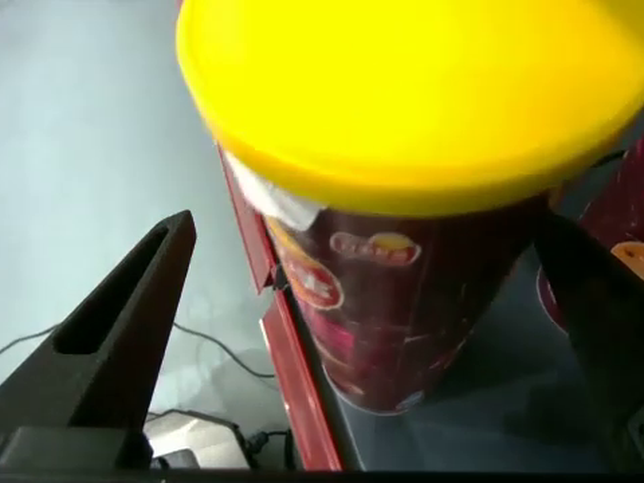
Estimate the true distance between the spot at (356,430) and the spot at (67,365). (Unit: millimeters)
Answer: roughly 180 millimeters
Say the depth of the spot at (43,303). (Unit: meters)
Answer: roughly 1.273 meters
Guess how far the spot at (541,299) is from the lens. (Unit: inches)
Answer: roughly 9.9 inches
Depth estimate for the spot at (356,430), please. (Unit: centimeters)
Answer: roughly 22.7 centimeters
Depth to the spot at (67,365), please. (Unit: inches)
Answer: roughly 2.9 inches
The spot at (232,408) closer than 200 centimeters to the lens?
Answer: yes
